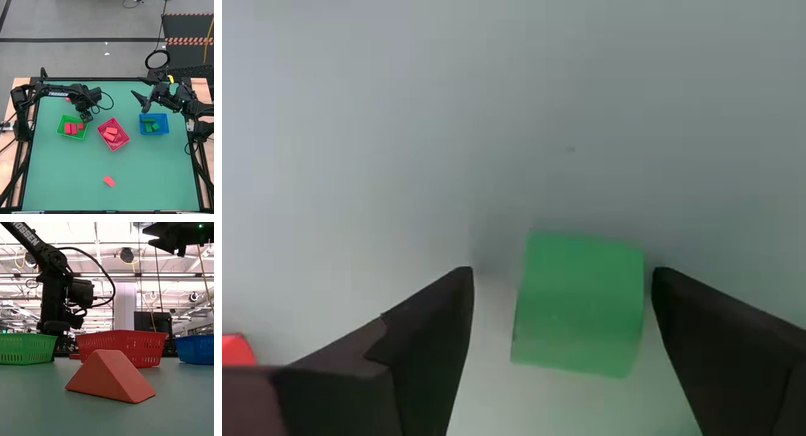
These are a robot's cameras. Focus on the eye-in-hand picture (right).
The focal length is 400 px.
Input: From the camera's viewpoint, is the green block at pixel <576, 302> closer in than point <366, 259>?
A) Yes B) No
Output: A
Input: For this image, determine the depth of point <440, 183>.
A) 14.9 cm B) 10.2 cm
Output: B
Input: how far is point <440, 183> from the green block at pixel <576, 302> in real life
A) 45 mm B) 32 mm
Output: A
